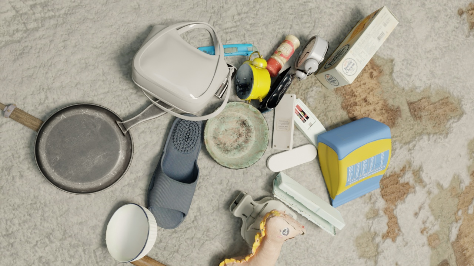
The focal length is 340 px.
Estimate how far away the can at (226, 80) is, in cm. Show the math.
Edges: (232, 65), (219, 99)
Physical size ~ 8.4 cm
Apparent size = sqrt((232 - 219)**2 + (99 - 65)**2) = 36 px
Depth = focal length * physical size / apparent size = 340 * 8.4 / 36 = 79.3 cm
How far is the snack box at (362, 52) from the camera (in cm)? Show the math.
Edges: (389, 10), (326, 88)
Physical size ~ 24.8 cm
Apparent size = sqrt((389 - 326)**2 + (88 - 10)**2) = 100 px
Depth = focal length * physical size / apparent size = 340 * 24.8 / 100 = 84.3 cm
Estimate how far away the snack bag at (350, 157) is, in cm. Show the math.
Edges: (354, 120), (354, 199)
Physical size ~ 20.0 cm
Apparent size = 199 - 120 = 79 px
Depth = focal length * physical size / apparent size = 340 * 20.0 / 79 = 86.1 cm
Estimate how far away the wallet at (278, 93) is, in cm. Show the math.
Edges: (292, 67), (261, 113)
Physical size ~ 12.8 cm
Apparent size = sqrt((292 - 261)**2 + (113 - 67)**2) = 55 px
Depth = focal length * physical size / apparent size = 340 * 12.8 / 55 = 79.1 cm
